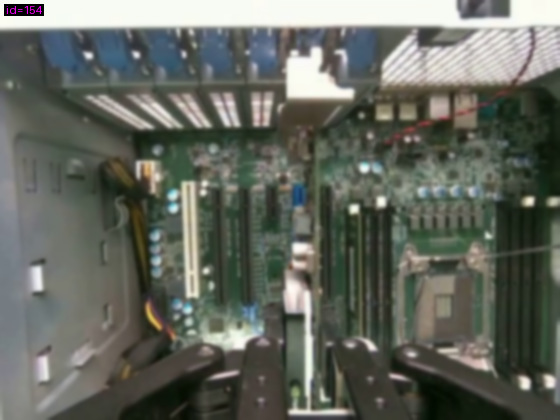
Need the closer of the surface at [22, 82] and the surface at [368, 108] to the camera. The surface at [22, 82]
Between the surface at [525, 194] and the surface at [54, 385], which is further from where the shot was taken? The surface at [525, 194]
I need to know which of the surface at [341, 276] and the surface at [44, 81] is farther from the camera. The surface at [341, 276]
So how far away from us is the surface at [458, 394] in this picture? 0.087 meters
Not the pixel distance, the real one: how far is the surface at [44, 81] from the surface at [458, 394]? 0.193 meters
